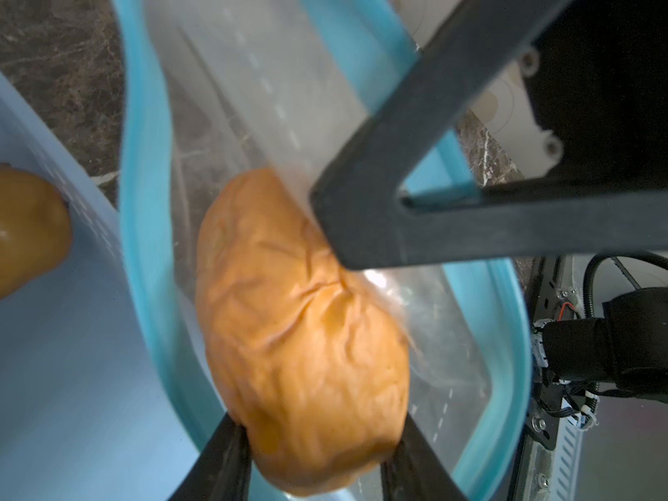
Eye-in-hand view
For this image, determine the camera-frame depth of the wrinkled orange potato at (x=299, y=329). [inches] 2.6 in.
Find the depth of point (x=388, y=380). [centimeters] 7.2 cm.
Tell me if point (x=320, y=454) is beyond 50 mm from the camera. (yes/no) Yes.
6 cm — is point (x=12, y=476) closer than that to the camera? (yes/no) No.
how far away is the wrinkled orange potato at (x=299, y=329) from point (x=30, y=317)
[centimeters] 18.7 cm.
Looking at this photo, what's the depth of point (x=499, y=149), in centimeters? 47.9 cm.
